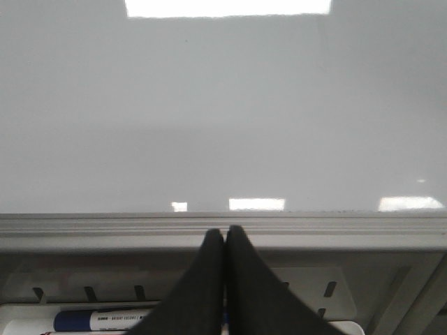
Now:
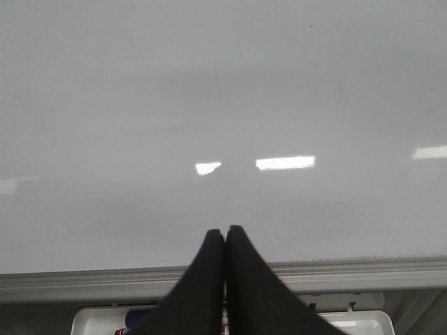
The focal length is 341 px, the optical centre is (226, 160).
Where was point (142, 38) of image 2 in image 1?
out of view
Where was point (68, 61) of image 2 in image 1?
out of view
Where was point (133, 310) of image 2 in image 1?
[65, 310]
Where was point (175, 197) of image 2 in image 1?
[122, 129]
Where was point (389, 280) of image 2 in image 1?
[368, 237]
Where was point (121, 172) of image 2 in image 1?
[58, 95]
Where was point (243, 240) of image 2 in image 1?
on the gripper
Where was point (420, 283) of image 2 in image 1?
[404, 241]
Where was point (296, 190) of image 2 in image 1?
[264, 132]
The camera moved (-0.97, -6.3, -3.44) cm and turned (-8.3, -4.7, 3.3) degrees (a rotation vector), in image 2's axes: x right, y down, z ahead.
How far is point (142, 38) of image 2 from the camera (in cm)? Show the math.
Same point in image 1: out of view, so can't triangulate
Estimated depth ≈ 20.7 cm
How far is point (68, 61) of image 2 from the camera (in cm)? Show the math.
Same point in image 1: out of view, so can't triangulate
Estimated depth ≈ 20.9 cm
